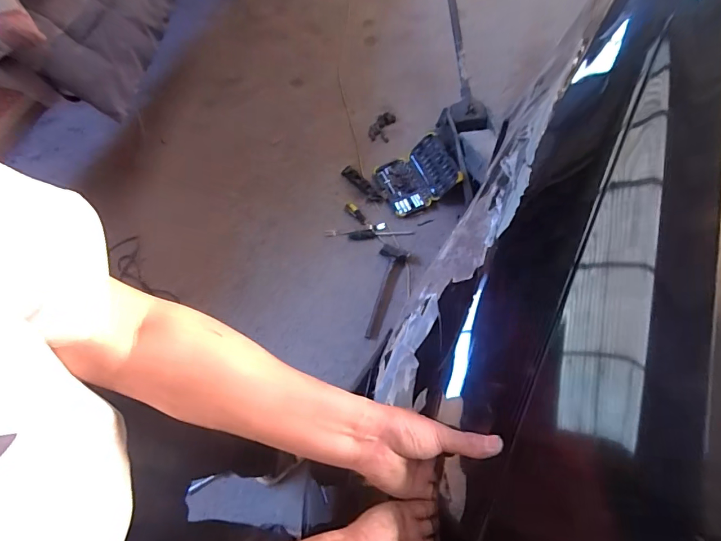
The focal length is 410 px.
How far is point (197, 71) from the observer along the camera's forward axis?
1.79 meters

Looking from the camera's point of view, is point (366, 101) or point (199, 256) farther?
point (366, 101)

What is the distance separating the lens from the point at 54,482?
28.7cm

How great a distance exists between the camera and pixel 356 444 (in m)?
0.36

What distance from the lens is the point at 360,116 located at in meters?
1.91

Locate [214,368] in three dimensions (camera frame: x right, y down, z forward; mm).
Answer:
(-119, 80, 336)

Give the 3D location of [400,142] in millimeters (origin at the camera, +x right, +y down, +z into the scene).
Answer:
(182, -585, 1882)

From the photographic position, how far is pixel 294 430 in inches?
13.88

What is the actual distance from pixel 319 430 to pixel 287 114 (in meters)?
1.80

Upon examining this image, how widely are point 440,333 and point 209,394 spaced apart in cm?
27.1

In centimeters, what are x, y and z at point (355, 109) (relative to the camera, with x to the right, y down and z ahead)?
(-2.3, -75.9, 193.0)

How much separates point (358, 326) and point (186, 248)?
727mm

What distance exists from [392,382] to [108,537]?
0.33 m

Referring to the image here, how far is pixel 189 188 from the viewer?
1.59 metres

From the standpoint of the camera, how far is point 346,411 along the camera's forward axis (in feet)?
1.21

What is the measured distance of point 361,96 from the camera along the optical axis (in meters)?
1.95

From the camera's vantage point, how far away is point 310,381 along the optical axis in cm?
37.0

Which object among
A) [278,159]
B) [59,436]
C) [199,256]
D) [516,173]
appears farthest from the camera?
[278,159]

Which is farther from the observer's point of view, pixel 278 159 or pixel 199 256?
pixel 278 159

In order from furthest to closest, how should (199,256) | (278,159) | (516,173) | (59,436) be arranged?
(278,159) > (199,256) > (516,173) > (59,436)

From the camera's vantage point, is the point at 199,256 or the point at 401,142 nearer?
the point at 199,256

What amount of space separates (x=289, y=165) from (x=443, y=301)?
1381 millimetres

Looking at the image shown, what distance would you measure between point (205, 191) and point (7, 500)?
1487 millimetres
